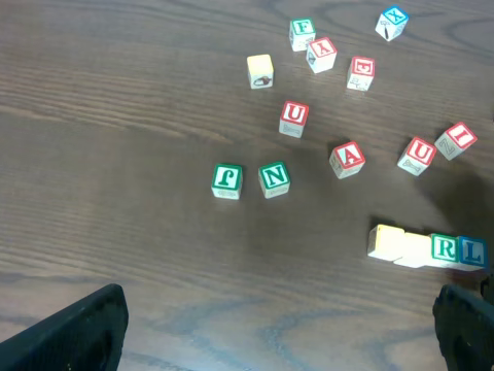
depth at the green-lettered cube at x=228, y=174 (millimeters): 375
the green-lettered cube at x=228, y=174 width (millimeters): 31
